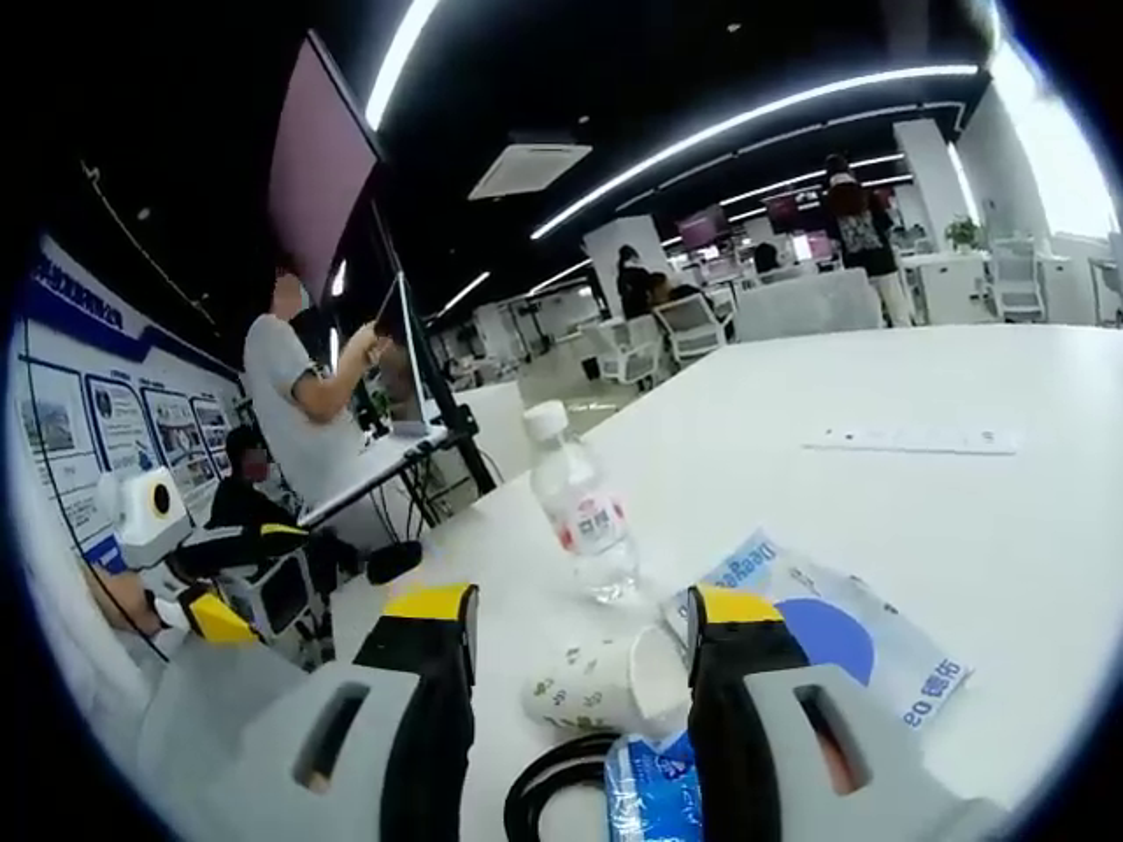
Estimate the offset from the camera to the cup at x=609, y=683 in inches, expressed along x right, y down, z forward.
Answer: (0.6, 5.1, 6.1)
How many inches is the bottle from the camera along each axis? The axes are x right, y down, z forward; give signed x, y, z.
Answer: (0.1, 2.4, 10.4)
